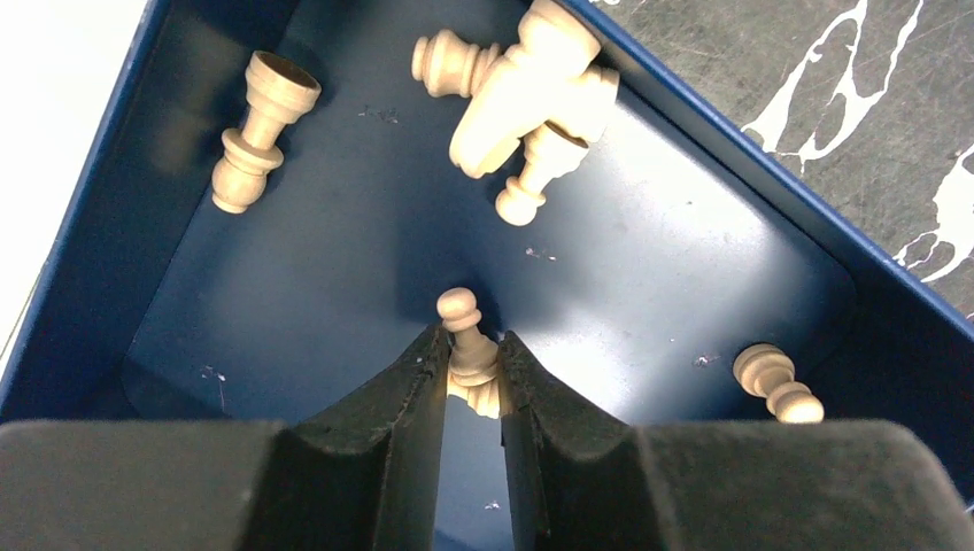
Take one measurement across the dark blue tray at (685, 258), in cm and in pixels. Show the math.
True size ≈ 14.1 cm
Edge pixels: (76, 191), (889, 260)
Size in pixels = √((889 − 76)² + (260 − 191)²) = 816 px
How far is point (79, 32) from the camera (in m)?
0.131
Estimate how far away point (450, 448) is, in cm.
17.5
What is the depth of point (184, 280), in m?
0.155
